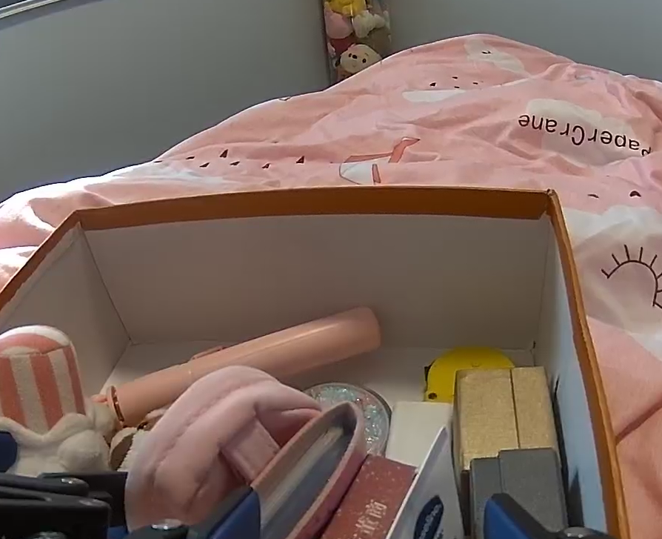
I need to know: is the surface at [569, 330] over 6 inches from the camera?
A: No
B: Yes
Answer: B
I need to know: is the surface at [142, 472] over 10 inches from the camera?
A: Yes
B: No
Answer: B
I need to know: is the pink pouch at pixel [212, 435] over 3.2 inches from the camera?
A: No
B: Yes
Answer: B
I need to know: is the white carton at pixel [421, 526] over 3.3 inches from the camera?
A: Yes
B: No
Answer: A
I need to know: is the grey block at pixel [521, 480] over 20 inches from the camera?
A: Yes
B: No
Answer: B
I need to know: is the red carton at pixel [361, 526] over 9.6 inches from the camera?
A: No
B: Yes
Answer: A
